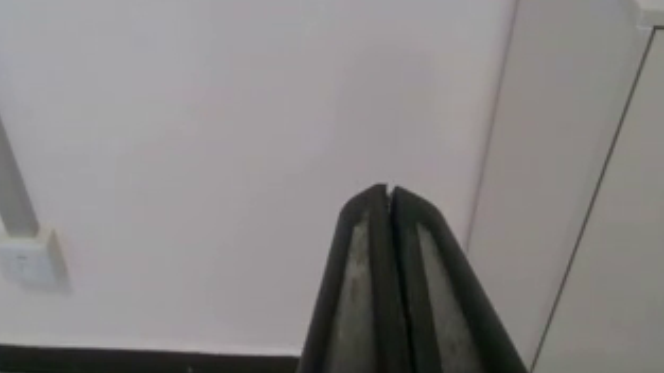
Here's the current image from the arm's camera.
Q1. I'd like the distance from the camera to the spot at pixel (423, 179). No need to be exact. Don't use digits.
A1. eighty-eight centimetres

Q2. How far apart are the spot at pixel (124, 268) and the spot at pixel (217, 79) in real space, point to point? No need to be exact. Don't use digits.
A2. thirty-six centimetres

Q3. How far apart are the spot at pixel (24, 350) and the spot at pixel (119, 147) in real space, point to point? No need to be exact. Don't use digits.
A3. forty-eight centimetres

